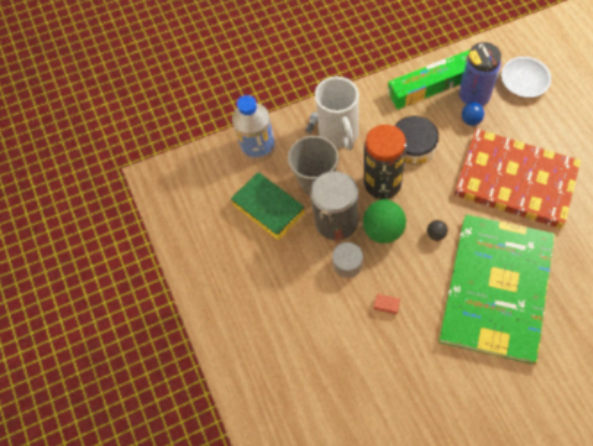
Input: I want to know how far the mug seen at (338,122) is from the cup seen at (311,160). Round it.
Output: A straight line from the mug seen at (338,122) to the cup seen at (311,160) would be 3 inches long.
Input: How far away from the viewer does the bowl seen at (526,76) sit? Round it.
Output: The bowl seen at (526,76) appears at a camera distance of 46 inches.
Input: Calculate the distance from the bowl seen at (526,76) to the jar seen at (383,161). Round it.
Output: The bowl seen at (526,76) and the jar seen at (383,161) sit about 16 inches from each other.
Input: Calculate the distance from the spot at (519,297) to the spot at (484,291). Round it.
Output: The direct distance between the spot at (519,297) and the spot at (484,291) works out to 2 inches.
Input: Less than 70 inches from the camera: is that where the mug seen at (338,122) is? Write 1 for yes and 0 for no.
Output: 1
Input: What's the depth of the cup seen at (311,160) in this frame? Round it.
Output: The picture puts the cup seen at (311,160) at a depth of 43 inches.
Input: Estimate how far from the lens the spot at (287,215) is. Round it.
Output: The camera sees the spot at (287,215) at a depth of 42 inches.
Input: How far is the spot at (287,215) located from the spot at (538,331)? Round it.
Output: A string stretched from the spot at (287,215) to the spot at (538,331) would measure 18 inches.
